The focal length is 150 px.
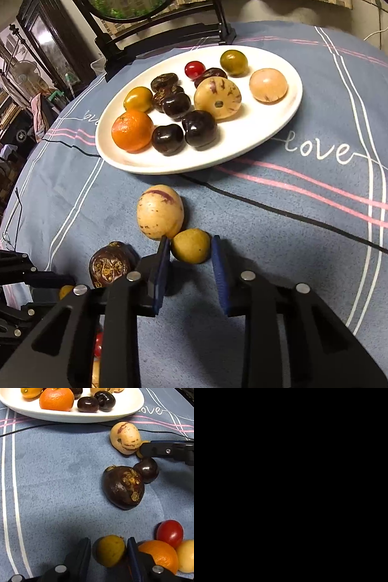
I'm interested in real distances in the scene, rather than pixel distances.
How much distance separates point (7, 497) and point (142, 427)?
223mm

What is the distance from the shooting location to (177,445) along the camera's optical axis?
0.414ft

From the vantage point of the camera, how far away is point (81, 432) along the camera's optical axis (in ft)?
0.61

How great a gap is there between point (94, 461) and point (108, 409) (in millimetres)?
100

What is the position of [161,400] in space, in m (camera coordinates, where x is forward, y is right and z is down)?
(0.303, 0.155, -0.222)

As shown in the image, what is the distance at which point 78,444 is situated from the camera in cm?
17.7

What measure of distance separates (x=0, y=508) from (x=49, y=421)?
0.419 feet

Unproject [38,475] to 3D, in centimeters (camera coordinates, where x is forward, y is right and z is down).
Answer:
(14.6, -6.2, -1.1)

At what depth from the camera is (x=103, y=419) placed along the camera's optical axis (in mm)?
176

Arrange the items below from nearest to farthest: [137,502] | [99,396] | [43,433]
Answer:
[137,502]
[43,433]
[99,396]

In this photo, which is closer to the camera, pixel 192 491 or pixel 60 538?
pixel 60 538

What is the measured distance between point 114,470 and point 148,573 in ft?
0.33

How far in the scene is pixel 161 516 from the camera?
15.6 centimetres

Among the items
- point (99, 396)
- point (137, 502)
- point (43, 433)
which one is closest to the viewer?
point (137, 502)

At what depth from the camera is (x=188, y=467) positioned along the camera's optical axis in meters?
0.21

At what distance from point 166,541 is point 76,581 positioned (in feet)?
0.32

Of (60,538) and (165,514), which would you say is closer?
(60,538)

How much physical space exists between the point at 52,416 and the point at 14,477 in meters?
0.08

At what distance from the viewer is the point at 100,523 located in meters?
0.14

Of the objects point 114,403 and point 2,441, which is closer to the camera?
point 2,441

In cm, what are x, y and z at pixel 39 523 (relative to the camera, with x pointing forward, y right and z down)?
(12.3, -5.3, 3.3)

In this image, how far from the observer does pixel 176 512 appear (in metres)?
0.17

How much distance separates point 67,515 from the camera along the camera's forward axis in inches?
5.24
